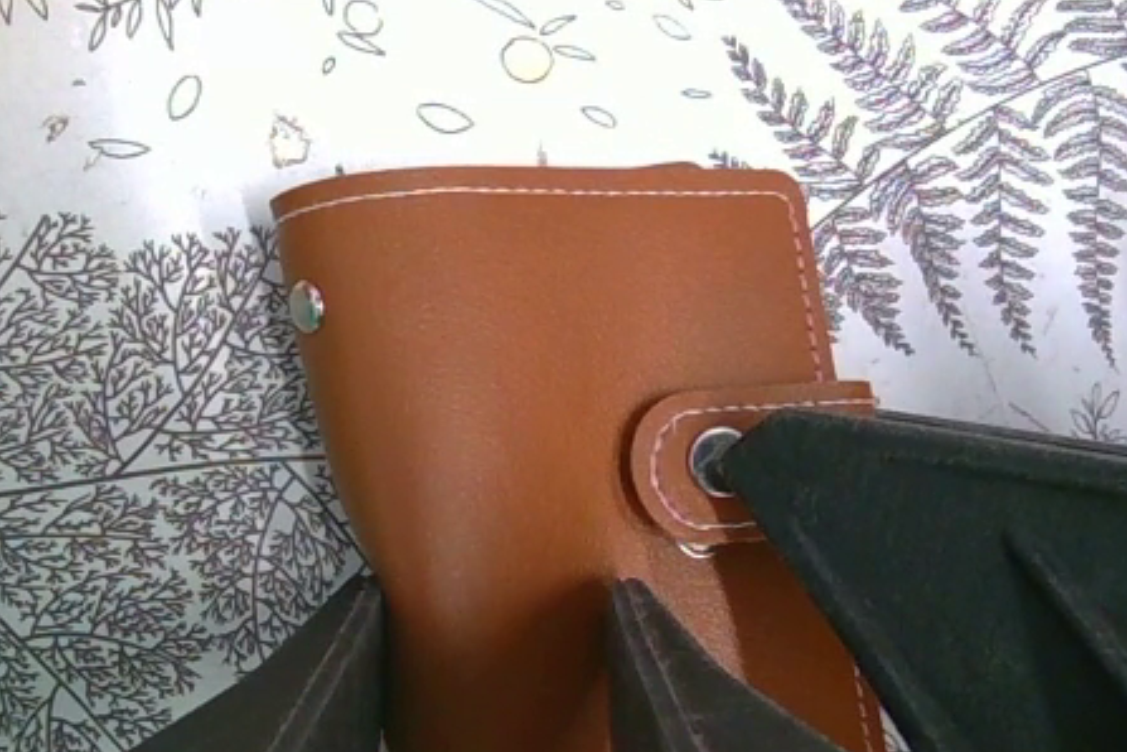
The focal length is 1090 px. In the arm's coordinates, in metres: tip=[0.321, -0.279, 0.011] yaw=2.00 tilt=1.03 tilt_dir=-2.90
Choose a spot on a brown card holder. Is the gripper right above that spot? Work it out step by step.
Brown card holder: at (560, 319)
Where the gripper would land: (501, 599)
Gap right in the picture ≈ 0.006 m
Gap up in the picture ≈ 0.038 m
Picture right, in the arm's axes = (cos(yaw), sin(yaw)) = (cos(2.00), sin(2.00)) = (-0.416, 0.909)
Picture up, in the arm's axes = (-sin(yaw), cos(yaw)) = (-0.909, -0.416)
Move = gap right · picture right + gap up · picture up = 0.006 · (-0.416, 0.909) + 0.038 · (-0.909, -0.416) = (-0.037, -0.010) m
Goal = tip + move = (0.321, -0.279) + (-0.037, -0.010) = (0.284, -0.289) m
Length of the move = √((-0.037)² + (-0.010)²) = 0.038 m
Lined up (within 0.02 m)? 0.038 ≥ 0.02, so no
